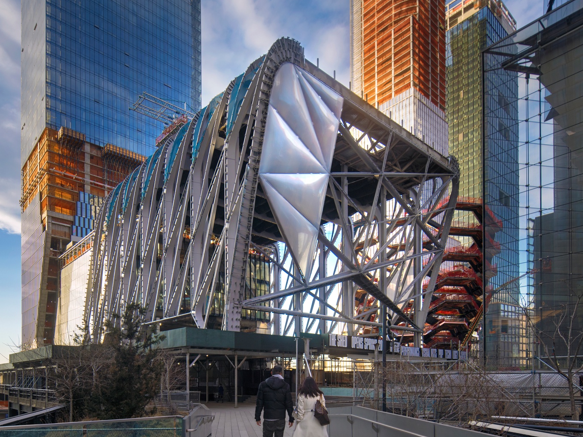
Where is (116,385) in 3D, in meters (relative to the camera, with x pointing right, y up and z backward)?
(-4.13, -3.94, -13.75)

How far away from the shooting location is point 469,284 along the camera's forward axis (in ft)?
251

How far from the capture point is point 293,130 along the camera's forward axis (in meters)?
36.9

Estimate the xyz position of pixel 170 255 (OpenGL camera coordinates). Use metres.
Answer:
(-10.22, -3.11, -49.24)

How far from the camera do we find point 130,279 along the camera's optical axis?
5841cm

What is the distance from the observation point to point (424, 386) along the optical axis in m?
15.4

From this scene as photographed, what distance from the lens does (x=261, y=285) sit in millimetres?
67592

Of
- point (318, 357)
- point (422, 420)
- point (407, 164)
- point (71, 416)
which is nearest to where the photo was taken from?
point (422, 420)

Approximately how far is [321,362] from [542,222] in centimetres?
1947

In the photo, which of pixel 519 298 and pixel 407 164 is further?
pixel 407 164

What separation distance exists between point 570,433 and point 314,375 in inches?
1302

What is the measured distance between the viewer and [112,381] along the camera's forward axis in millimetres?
13898

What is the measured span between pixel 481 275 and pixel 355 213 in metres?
22.7

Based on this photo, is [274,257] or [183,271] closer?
[183,271]

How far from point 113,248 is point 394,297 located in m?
32.0

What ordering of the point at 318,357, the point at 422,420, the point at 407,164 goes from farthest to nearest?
the point at 407,164 > the point at 318,357 > the point at 422,420

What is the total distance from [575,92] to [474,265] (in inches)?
1988

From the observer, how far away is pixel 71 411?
46.3 feet

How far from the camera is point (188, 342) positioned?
96.2 ft

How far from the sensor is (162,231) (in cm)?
5457

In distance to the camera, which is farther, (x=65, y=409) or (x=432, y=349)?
(x=432, y=349)

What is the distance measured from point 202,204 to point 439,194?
20963 millimetres

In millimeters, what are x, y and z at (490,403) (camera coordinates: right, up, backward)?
(4275, -3986, -13011)
